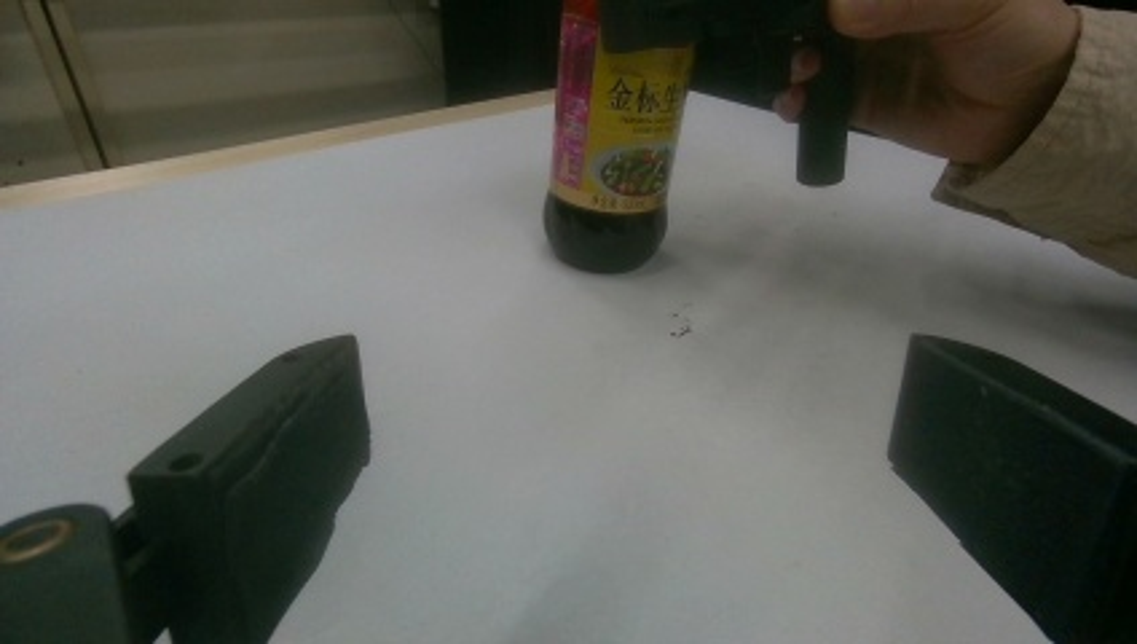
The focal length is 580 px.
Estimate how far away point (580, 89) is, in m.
0.251
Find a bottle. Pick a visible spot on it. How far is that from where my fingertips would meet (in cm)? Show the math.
Where the fingertips would meet: pixel (618, 361), depth: about 11.4 cm
Bottle: pixel (620, 89), depth: about 24.5 cm
Ahead = object depth - fingertip depth = 24.5 - 11.4 = 13.1 cm
Right of the fingertips: about 1.2 cm
Down from the fingertips: about -10.6 cm
Total distance = sqrt(ahead^2 + right^2 + down^2) = sqrt(13.1^2 + 1.2^2 + (-10.6)^2) = 16.9 cm
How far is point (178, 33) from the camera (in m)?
1.241
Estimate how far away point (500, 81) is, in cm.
147.2
